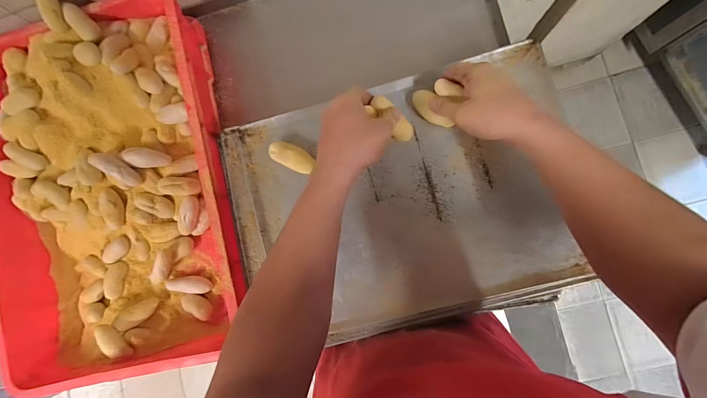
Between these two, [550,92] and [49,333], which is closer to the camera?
[550,92]

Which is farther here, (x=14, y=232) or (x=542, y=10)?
(x=542, y=10)

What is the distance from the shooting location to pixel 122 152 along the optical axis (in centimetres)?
52.2

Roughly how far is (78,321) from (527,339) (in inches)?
58.47

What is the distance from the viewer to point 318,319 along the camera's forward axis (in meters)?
0.315

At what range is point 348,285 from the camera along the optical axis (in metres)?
0.469

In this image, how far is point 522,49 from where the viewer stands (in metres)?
0.449

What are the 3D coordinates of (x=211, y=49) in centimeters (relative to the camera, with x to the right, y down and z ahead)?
(-27.2, -28.6, 61.0)

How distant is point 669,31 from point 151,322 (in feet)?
6.045

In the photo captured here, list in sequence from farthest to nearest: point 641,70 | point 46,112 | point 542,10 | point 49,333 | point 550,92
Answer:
point 641,70 → point 542,10 → point 49,333 → point 46,112 → point 550,92

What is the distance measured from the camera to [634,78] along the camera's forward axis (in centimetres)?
139.5

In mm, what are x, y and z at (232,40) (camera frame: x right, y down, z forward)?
(-236, -309, 621)

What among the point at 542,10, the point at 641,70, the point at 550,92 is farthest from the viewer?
the point at 641,70

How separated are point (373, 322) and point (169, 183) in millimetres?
406

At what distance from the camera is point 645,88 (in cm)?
138.6

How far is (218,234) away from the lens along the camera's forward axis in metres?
0.483

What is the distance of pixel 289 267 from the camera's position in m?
0.303

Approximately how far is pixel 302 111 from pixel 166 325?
0.456m

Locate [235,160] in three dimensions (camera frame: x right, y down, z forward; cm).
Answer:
(-18.7, -6.2, 50.5)

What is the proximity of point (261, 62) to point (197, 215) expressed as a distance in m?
0.323

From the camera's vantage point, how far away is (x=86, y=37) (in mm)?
556

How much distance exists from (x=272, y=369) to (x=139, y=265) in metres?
0.455

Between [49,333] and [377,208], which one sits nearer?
[377,208]
